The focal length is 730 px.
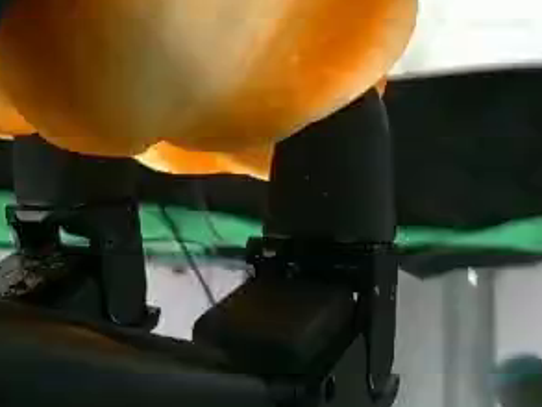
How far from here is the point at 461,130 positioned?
2.531 ft

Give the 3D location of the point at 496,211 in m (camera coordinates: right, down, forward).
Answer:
(0.240, 0.009, 0.771)

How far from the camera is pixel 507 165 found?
76.7 cm

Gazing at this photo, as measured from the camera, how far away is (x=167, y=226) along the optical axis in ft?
2.828

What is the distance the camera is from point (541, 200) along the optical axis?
764 mm

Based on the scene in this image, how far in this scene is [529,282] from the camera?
170.3cm

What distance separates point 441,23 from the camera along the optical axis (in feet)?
1.170

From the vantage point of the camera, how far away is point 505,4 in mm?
329

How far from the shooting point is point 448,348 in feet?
5.513
